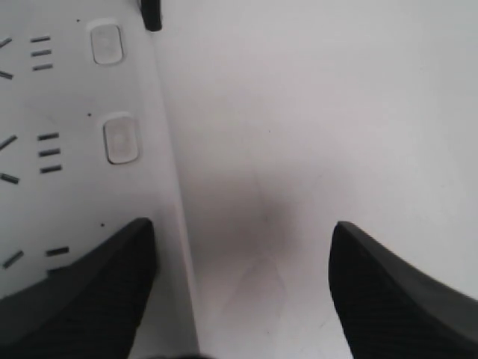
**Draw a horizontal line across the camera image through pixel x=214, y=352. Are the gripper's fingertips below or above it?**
above

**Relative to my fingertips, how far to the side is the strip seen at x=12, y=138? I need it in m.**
left: 0.079m

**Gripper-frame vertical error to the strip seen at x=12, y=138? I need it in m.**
up: 0.037m

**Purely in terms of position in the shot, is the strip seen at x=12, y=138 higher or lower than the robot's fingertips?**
higher

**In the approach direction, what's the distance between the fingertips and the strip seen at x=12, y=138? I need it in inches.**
approx. 0.9in

